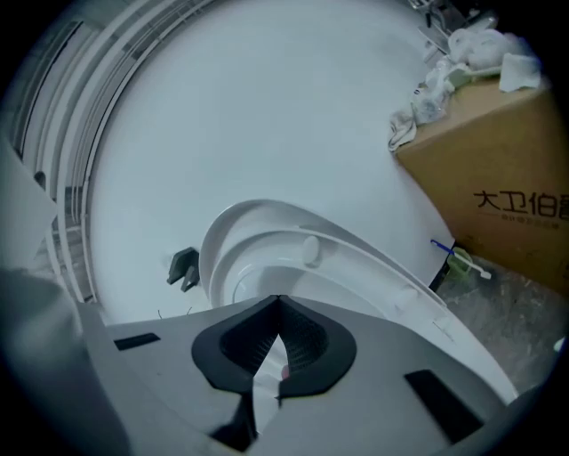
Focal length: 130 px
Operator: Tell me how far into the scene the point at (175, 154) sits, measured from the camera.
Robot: 42.1 cm
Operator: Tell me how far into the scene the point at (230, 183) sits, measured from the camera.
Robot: 42.5 cm
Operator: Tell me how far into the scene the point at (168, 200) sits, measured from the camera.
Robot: 45.6 cm
